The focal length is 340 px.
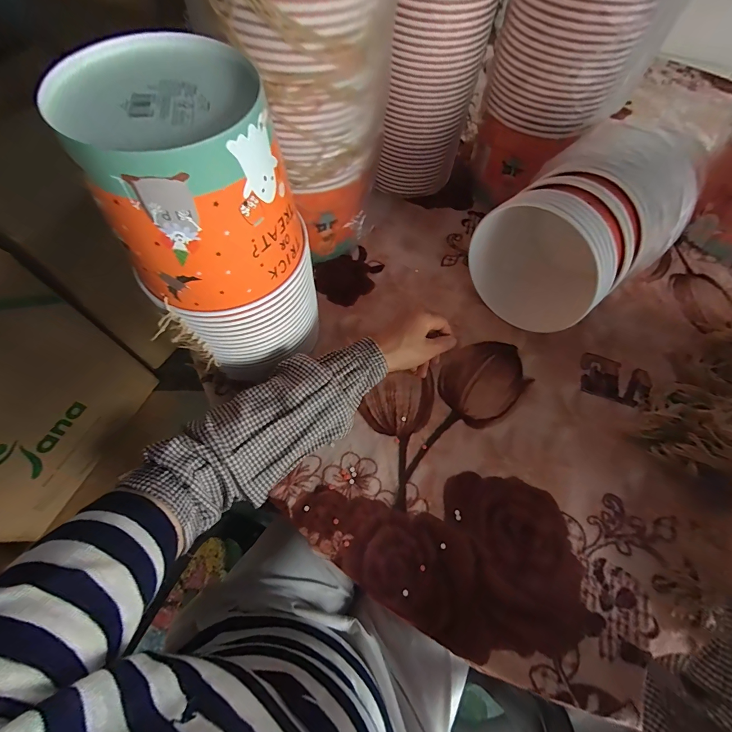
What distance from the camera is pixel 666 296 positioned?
512 millimetres

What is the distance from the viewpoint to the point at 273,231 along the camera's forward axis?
10.77 inches

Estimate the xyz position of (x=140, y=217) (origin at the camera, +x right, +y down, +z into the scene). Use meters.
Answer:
(-0.145, -0.095, 0.220)

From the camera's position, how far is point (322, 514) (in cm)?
35.9

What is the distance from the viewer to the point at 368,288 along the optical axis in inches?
19.89

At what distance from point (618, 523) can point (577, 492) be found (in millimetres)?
48

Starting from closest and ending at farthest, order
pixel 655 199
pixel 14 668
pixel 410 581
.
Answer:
pixel 14 668 → pixel 410 581 → pixel 655 199

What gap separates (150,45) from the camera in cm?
21.7

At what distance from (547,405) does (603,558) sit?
0.550 ft

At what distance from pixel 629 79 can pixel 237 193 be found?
0.521 m

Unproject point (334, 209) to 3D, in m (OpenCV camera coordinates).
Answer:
(-0.040, -0.199, 0.436)

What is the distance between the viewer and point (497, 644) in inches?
12.38

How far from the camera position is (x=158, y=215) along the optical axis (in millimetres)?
217

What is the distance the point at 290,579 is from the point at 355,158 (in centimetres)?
55.1

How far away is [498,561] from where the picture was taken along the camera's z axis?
1.130ft

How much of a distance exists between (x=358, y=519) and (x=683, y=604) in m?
0.318

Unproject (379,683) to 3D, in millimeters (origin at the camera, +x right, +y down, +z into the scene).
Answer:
(17, 381, 412)

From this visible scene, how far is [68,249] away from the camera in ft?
2.809

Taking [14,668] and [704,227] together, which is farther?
[704,227]

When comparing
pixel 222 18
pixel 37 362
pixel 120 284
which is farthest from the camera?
pixel 120 284

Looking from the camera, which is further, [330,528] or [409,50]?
[409,50]

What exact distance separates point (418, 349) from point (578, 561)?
0.900 feet

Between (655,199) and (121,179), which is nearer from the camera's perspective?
(121,179)
